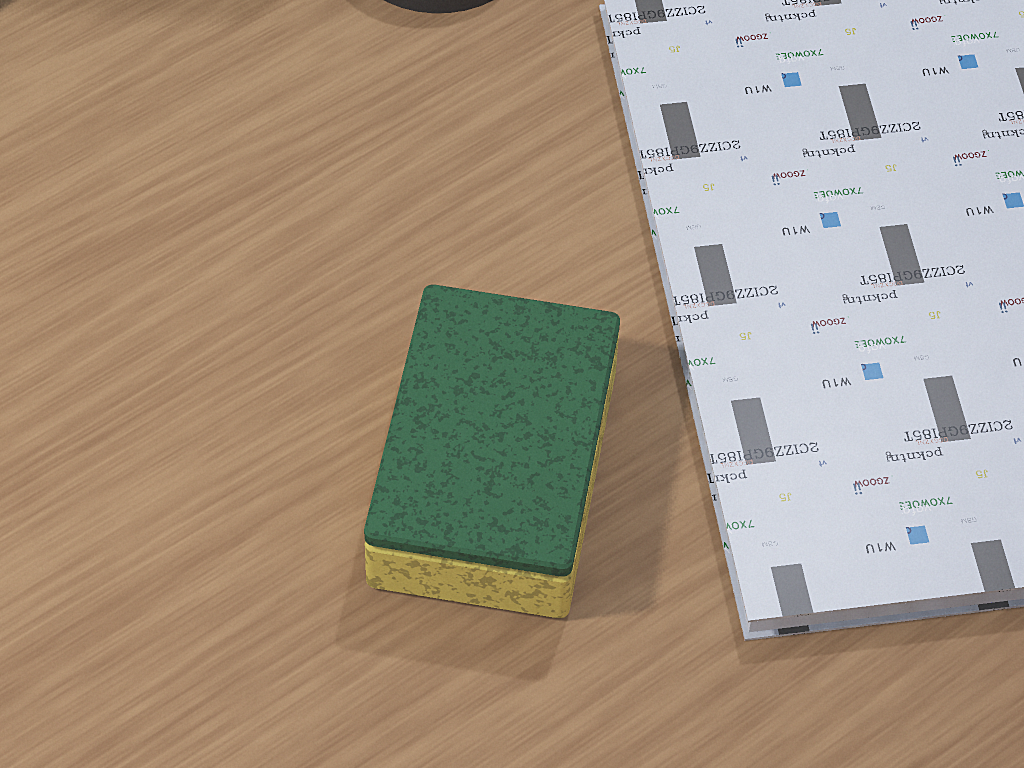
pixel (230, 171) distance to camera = 35.5 inches
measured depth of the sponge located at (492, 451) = 31.8 inches
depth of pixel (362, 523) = 32.5 inches
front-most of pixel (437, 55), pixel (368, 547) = Pixel (368, 547)
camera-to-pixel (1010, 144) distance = 35.5 inches
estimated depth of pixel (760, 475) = 32.5 inches
